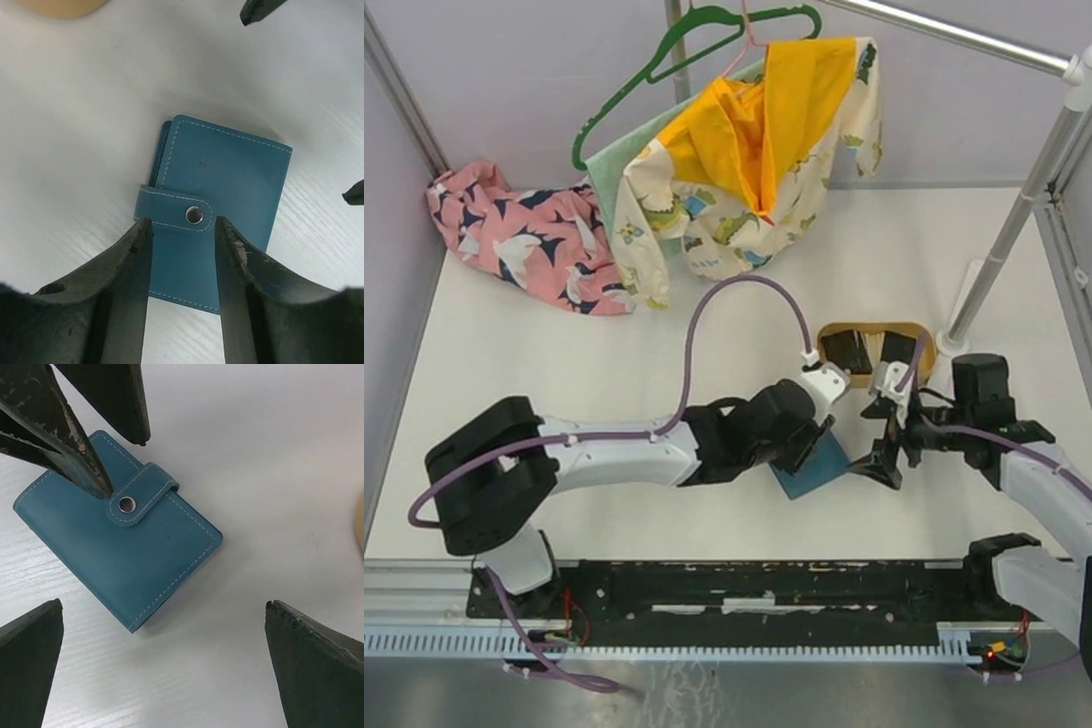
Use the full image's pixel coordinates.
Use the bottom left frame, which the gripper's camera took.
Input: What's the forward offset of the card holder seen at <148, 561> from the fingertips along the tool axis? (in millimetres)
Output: 47 millimetres.
